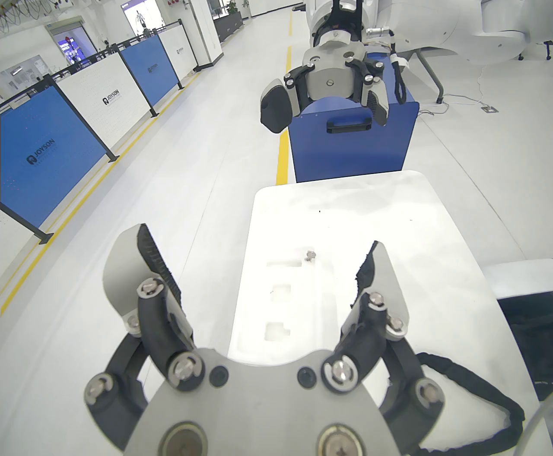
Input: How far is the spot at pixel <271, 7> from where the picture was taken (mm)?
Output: approx. 6213 mm
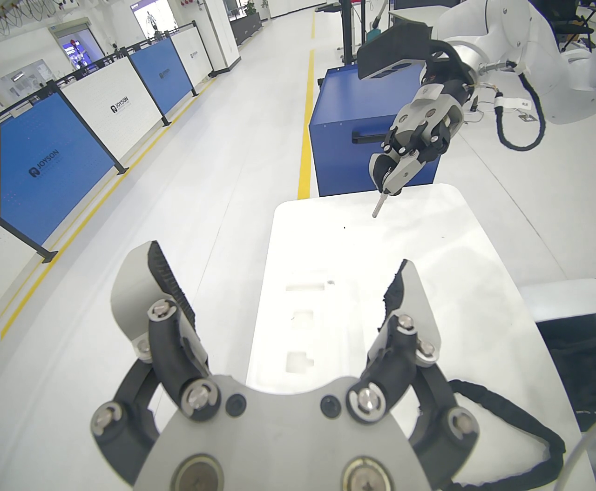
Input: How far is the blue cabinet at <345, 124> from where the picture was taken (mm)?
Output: approx. 672 mm
